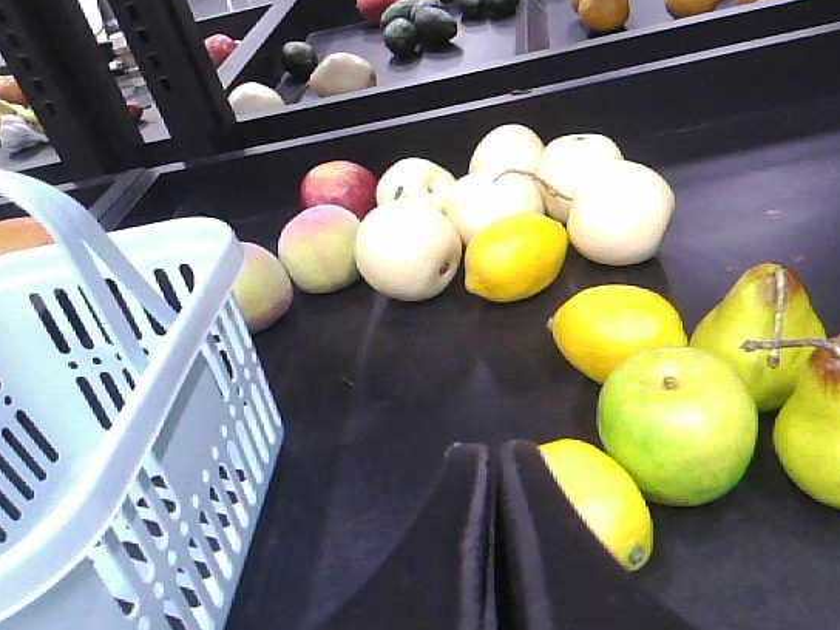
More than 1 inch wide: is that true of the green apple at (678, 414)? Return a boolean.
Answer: True
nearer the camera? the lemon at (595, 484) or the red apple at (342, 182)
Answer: The lemon
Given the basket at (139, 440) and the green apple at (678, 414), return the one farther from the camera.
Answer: The green apple
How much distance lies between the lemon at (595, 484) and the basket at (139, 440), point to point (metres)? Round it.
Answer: Approximately 0.20 metres
